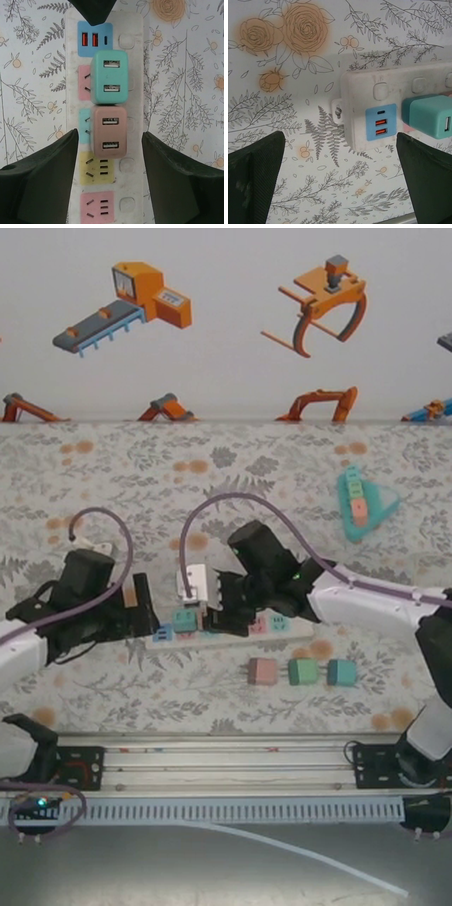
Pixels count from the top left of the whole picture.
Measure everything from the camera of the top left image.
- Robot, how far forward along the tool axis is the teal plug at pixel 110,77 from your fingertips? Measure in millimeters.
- Looks like 25 mm.
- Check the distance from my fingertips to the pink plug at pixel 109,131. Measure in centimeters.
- Around 1.3 cm, I'd say.
